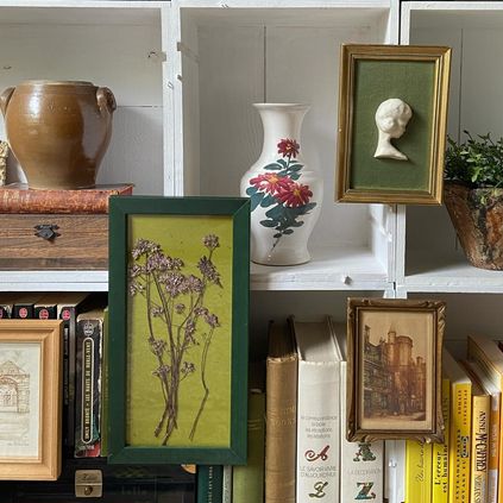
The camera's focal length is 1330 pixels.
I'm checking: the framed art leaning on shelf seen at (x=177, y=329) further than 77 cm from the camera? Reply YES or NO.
YES.

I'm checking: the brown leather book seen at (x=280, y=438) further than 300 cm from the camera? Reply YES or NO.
NO.

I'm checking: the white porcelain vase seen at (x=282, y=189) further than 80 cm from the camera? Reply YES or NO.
YES.

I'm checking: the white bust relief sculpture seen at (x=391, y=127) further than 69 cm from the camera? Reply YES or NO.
YES.

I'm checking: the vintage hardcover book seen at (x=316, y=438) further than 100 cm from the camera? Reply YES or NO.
YES.

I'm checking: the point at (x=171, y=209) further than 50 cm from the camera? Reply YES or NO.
YES.

